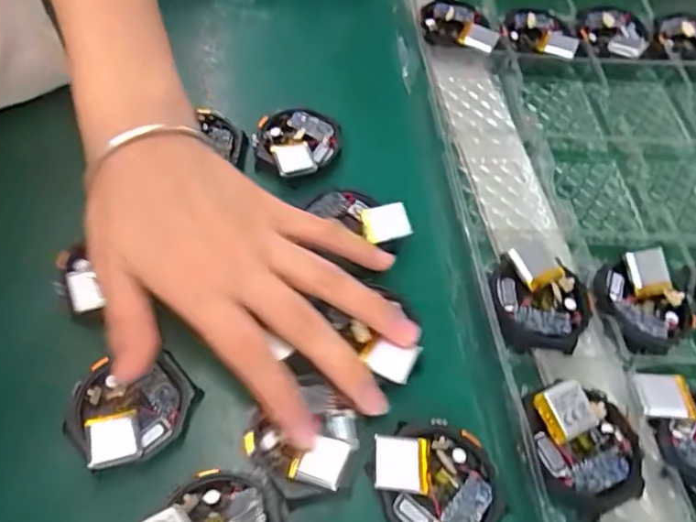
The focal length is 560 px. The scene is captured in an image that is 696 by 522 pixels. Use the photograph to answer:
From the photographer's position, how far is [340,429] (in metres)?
0.247

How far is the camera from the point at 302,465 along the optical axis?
0.763ft

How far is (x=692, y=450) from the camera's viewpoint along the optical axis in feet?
0.840

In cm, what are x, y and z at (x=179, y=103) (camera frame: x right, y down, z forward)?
(-8.0, -7.5, 26.1)

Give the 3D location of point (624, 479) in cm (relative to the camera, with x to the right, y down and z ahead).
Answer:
(11.3, 9.0, 24.2)

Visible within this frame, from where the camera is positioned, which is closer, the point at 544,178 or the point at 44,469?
the point at 44,469

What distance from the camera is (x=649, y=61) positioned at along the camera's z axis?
39.9 centimetres

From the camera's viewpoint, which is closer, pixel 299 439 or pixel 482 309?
pixel 299 439

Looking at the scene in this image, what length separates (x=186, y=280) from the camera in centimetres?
23.9

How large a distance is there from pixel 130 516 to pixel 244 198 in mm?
170

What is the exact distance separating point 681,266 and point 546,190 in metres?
0.082

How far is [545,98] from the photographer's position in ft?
1.264

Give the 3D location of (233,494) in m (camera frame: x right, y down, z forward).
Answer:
(-0.047, 0.094, 0.224)

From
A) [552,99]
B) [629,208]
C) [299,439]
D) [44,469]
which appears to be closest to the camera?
[299,439]

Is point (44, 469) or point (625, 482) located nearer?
point (625, 482)

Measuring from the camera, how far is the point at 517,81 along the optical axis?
38.6 centimetres

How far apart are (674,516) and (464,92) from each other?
259mm

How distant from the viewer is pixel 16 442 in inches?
10.79

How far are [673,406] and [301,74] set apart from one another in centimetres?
34.2

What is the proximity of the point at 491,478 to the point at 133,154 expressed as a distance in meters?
0.209

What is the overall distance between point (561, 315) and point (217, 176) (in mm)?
178

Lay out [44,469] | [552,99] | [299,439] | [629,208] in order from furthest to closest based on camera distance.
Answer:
1. [552,99]
2. [629,208]
3. [44,469]
4. [299,439]

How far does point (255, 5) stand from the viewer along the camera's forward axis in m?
0.437
